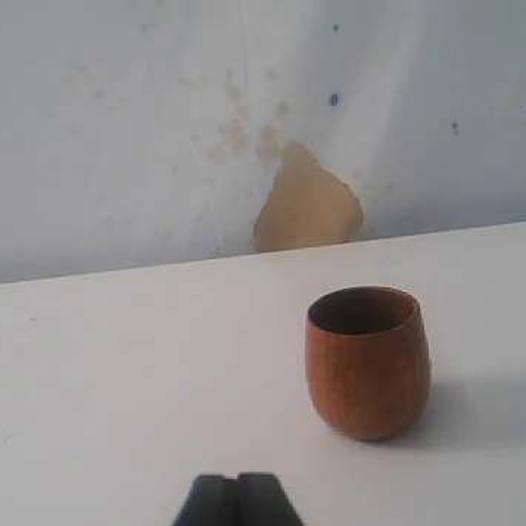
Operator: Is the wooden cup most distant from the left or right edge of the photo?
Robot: Left.
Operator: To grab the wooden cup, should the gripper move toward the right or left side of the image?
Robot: Right.
